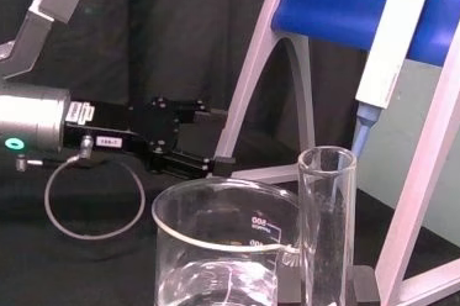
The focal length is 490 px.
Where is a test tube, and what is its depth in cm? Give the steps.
Position in the image: (317, 244)
Edge pixels: (302, 264), (352, 264)
Size in the image = 352 − 302 = 50 px
Physical size ≈ 1.4 cm
Distance from the camera = focal length × physical size / size in the image = 490 × 1.4 / 50 = 13.7 cm
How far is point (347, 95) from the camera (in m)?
1.046
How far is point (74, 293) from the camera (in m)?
0.380
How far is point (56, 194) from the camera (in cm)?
53.2
